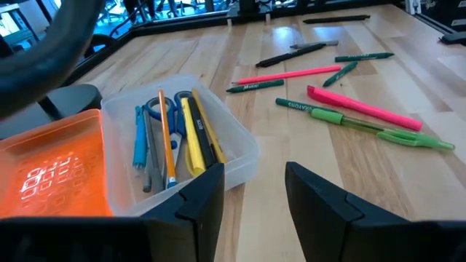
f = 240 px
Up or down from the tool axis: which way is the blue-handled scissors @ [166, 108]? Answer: down
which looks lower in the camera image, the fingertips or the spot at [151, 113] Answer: the fingertips
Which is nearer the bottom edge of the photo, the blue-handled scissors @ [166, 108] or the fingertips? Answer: the fingertips
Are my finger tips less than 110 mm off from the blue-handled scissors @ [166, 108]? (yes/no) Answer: no
